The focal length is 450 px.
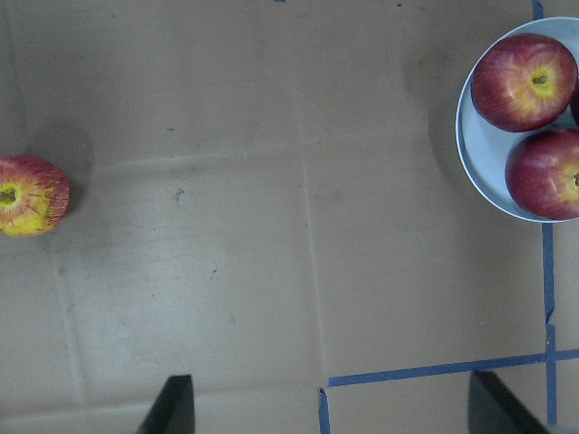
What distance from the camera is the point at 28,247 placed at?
43.5 cm

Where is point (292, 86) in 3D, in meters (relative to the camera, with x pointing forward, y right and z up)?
(0.419, 0.003, 0.121)

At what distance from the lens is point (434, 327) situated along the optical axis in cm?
45.0

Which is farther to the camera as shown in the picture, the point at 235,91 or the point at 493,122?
the point at 235,91

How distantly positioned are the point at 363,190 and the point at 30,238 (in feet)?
1.056

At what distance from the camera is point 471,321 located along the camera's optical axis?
17.69 inches

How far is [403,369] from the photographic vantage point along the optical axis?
455 mm

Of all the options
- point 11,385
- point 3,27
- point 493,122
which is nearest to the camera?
point 493,122

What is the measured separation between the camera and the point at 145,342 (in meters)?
0.447

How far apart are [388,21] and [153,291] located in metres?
0.337

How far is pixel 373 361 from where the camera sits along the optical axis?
1.488ft

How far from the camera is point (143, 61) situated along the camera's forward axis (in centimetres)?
41.5

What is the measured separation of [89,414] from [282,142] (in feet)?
1.096

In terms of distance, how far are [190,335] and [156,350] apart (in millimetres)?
38

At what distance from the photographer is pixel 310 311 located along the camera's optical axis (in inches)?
17.55

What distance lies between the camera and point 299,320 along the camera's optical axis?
1.466 ft

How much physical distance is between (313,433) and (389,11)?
1.374 feet

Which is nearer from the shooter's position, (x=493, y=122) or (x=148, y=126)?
(x=493, y=122)

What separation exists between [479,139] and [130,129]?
0.324 m

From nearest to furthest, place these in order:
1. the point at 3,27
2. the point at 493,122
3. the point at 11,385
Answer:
the point at 493,122 → the point at 3,27 → the point at 11,385

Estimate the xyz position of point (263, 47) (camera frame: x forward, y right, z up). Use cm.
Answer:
(41.4, -2.4, 15.5)

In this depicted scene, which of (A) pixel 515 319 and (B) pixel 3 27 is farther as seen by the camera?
(A) pixel 515 319

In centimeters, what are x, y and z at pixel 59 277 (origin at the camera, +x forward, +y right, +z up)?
(43.8, -22.2, -5.9)
